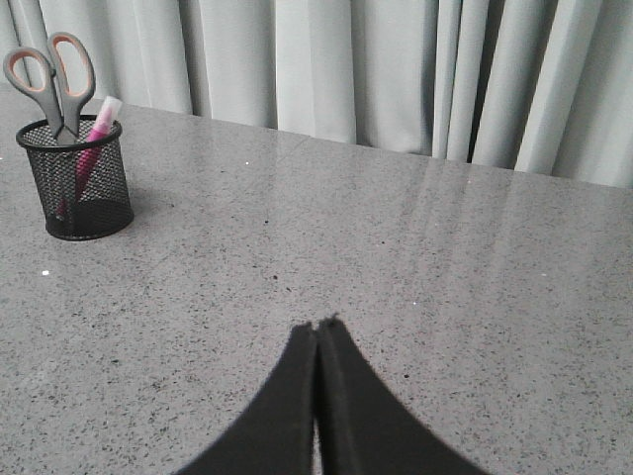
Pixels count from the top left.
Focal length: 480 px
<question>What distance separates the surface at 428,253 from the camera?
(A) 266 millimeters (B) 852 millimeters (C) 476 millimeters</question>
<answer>C</answer>
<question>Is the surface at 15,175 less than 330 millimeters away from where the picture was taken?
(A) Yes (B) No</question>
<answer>B</answer>
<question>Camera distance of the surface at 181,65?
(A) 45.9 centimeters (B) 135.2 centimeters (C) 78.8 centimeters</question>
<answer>C</answer>
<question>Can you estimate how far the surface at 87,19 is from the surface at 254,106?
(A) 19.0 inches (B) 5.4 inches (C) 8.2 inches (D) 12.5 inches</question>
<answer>D</answer>
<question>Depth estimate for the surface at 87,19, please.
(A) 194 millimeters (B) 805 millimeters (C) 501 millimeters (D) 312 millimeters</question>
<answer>B</answer>
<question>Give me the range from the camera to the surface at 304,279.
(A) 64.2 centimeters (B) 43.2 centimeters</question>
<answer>B</answer>
